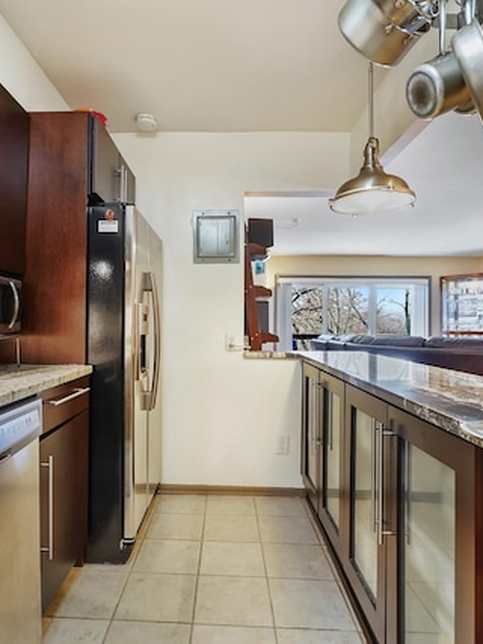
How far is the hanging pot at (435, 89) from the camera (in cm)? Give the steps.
Edges: (406, 98), (464, 78)
Physical size ~ 20.9 cm
Apparent size = sqrt((464 - 406)**2 + (98 - 78)**2) = 61 px
Focal length ~ 440 px
Distance = focal length * physical size / apparent size = 440 * 20.9 / 61 = 150.8 cm
